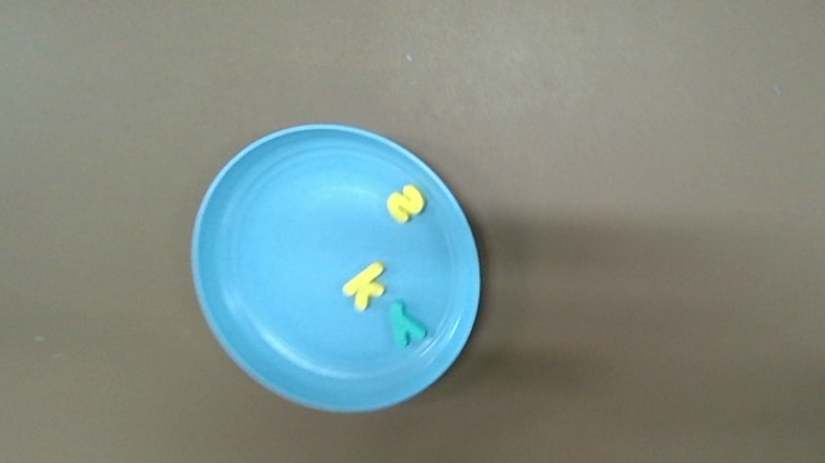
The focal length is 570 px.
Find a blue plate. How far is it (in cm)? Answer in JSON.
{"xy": [294, 219], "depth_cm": 39.0}
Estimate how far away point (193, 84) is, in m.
0.374
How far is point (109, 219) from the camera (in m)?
0.407
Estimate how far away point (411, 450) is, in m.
0.444
